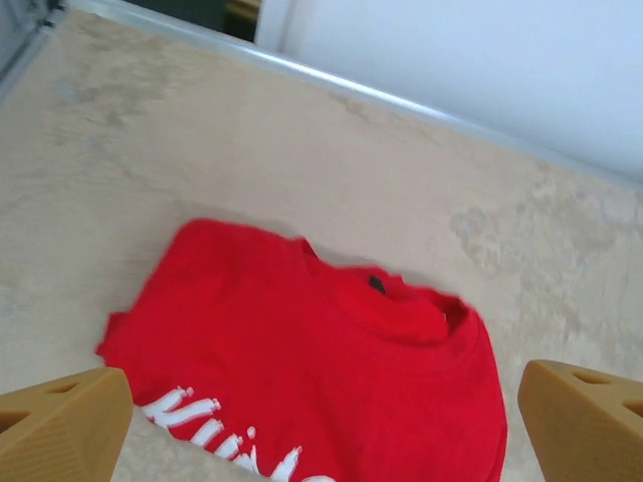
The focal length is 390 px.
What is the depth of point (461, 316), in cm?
31.8
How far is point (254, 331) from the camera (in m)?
0.274
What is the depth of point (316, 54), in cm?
55.4
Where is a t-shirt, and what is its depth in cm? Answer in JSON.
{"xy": [304, 369], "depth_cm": 27.3}
